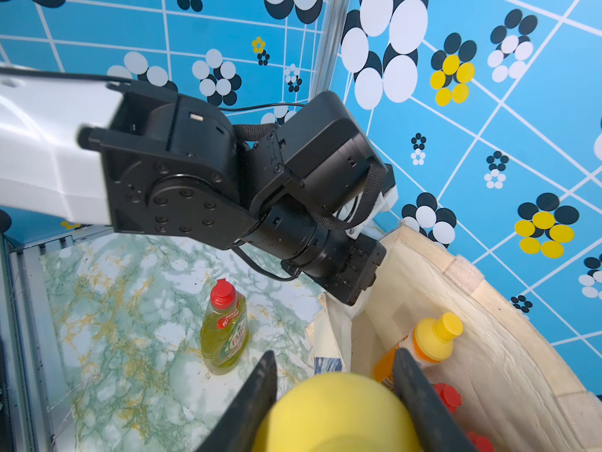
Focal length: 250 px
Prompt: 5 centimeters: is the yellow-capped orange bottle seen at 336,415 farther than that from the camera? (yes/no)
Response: yes

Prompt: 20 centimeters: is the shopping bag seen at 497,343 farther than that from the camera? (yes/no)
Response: yes

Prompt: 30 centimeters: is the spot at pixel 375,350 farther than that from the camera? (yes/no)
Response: yes

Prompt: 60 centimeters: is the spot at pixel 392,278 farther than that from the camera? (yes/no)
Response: no

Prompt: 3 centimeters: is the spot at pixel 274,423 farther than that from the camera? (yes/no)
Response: yes

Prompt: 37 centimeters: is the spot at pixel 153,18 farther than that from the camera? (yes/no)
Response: yes

